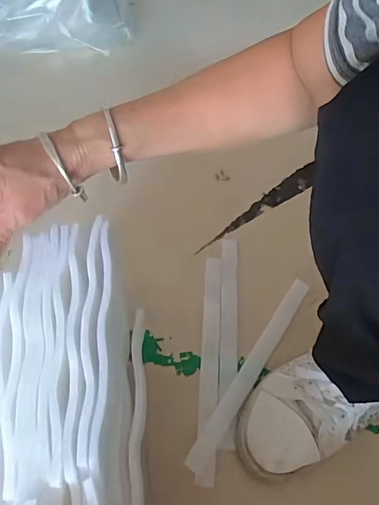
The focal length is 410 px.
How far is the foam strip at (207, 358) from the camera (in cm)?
46.7
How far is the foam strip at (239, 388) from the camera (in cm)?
46.2
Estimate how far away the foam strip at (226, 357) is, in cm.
48.8
